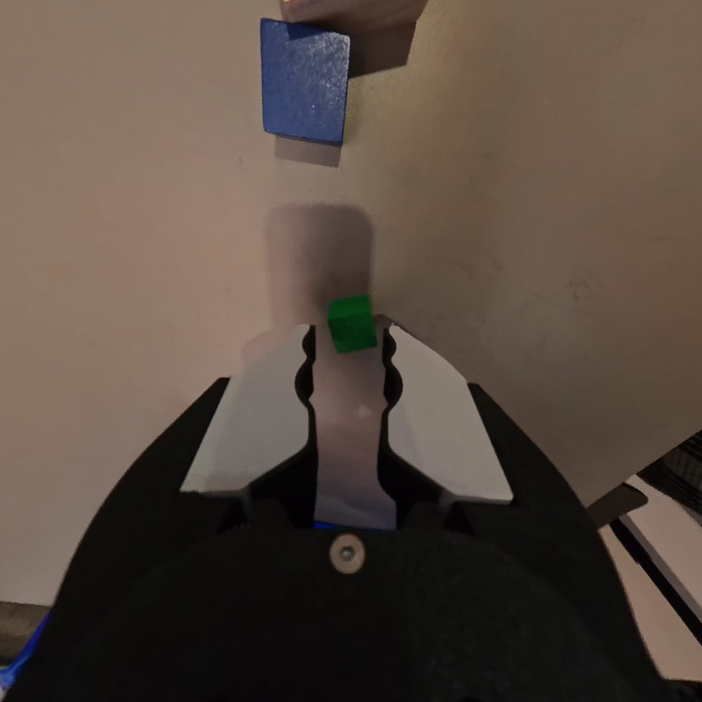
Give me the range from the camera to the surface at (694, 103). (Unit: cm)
11.0 centimetres.
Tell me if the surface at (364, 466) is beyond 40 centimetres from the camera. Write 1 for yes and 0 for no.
0
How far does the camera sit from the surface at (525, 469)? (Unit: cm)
6.8 centimetres.
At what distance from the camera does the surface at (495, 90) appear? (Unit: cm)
10.7 centimetres.
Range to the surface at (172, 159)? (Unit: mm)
116 millimetres.
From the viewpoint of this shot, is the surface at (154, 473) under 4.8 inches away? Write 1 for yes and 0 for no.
1
